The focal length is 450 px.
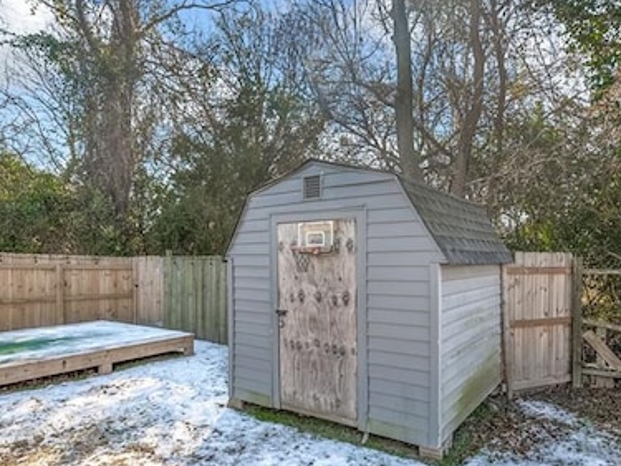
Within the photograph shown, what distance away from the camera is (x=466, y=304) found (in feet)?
13.2

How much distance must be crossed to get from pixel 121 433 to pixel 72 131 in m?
8.02

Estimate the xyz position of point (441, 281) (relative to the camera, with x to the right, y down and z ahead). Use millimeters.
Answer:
(1046, 389, 3481)

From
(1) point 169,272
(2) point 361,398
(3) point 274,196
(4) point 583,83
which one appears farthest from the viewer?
(1) point 169,272

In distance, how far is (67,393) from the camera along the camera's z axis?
5.29 m

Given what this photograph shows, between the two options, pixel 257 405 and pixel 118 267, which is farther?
pixel 118 267

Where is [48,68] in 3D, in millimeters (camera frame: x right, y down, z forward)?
(-5516, -3433, 10029)

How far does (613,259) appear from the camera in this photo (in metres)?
6.03

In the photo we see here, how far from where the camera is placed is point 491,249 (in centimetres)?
473

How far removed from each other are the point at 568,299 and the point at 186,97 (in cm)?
842

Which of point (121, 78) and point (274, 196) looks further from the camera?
point (121, 78)

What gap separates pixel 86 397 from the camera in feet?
17.0

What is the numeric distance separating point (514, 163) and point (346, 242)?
4.80 meters

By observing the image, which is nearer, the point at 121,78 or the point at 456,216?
the point at 456,216

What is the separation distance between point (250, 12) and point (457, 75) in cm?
484

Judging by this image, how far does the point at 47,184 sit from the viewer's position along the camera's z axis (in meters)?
9.68

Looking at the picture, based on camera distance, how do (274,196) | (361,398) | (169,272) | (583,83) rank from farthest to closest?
1. (169,272)
2. (583,83)
3. (274,196)
4. (361,398)

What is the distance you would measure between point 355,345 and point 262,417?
1.38 m

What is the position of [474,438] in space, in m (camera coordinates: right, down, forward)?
(1.51, 1.88, 3.90)

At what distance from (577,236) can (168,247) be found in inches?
302

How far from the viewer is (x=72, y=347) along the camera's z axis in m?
6.17

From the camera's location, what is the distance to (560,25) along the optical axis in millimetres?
7049

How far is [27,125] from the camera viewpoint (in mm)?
9911
